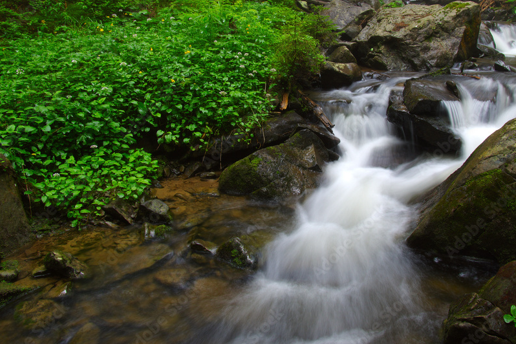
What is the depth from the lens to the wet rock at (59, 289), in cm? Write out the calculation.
Opposite edges: (44, 294), (70, 291)
True size across the line of sight ≈ 26.1 cm
Size in the image = √((70 - 44)² + (294 - 291)²) = 26 px
Focal length ≈ 320 px
Depth = focal length × true size / size in the image = 320 × 26.1 / 26 = 321.2 cm
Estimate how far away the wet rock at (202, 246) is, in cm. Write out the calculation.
Opposite edges: (190, 243), (216, 249)
True size across the line of sight ≈ 32.6 cm
Size in the image = √((216 - 190)² + (249 - 243)²) = 27 px
Depth = focal length × true size / size in the image = 320 × 32.6 / 27 = 386.4 cm
